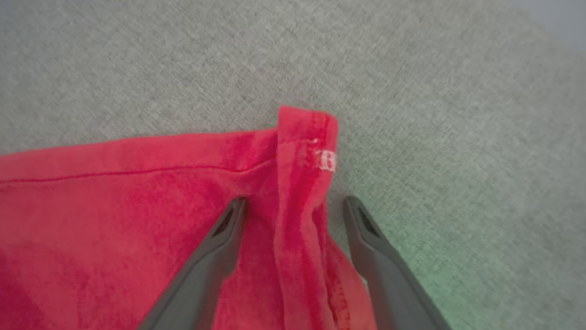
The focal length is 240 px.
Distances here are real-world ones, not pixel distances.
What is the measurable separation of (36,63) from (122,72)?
0.151 ft

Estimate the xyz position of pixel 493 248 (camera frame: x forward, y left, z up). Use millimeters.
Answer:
(98, -84, -35)

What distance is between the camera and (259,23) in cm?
10.5

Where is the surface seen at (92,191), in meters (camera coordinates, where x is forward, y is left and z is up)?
(0.099, 0.086, -0.012)

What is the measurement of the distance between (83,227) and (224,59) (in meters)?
0.094

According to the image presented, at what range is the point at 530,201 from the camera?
0.330 ft

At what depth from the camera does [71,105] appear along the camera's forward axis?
10.3 centimetres

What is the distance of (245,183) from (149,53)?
73 millimetres

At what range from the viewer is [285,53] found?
104mm

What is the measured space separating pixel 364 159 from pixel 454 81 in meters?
0.056

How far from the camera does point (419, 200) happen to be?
0.100m

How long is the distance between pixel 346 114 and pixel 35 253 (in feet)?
0.483

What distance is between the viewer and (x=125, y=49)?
0.104m

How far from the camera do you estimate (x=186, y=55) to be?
0.339ft

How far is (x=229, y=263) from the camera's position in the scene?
79 millimetres

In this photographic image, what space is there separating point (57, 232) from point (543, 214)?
0.689 feet

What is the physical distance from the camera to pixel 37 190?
98mm

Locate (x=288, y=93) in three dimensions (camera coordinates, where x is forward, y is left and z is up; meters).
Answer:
(0.103, 0.002, 0.031)
